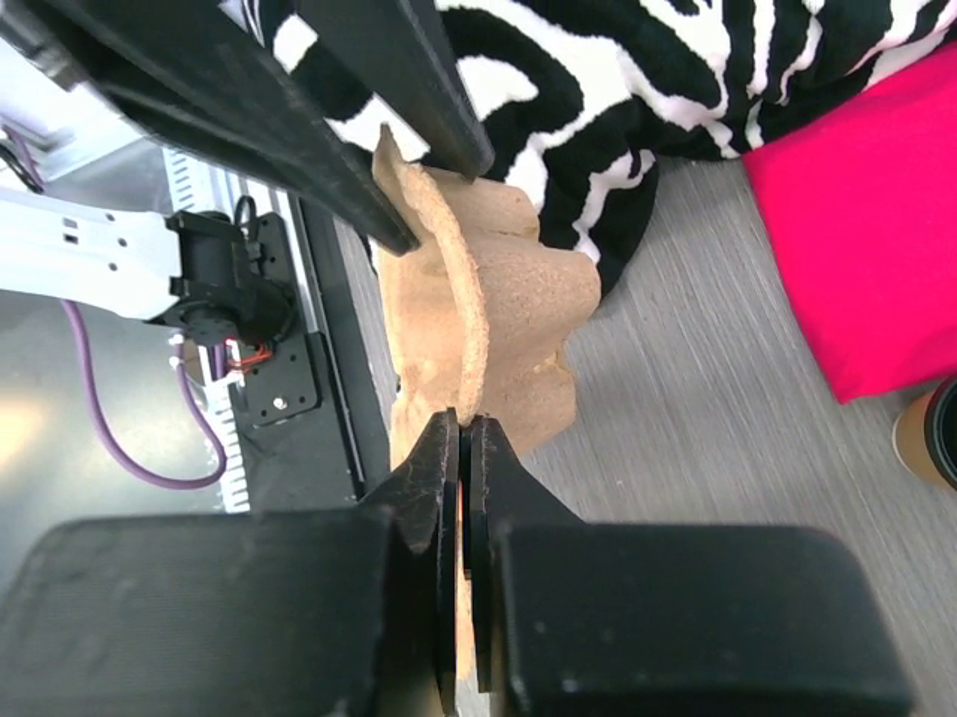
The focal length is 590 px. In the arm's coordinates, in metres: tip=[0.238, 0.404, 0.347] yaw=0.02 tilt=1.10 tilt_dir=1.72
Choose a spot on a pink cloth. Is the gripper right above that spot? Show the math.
Pink cloth: pixel (856, 190)
Where the gripper would land: (575, 466)
Error right in the image ≈ 0.211 m
Error up in the image ≈ 0.197 m
Image right, in the arm's axes = (cos(yaw), sin(yaw)) = (cos(0.02), sin(0.02)) = (1.000, 0.020)
Image up, in the arm's axes = (-sin(yaw), cos(yaw)) = (-0.020, 1.000)
Move = error right × image right + error up × image up = 0.211 × (1.000, 0.020) + 0.197 × (-0.020, 1.000) = (0.207, 0.201) m
Target = tip + move = (0.238, 0.404) + (0.207, 0.201) = (0.445, 0.605) m
Distance to move = √(0.207² + 0.201²) = 0.289 m
Lined up (within 0.02 m)? 0.289 ≥ 0.02, so no
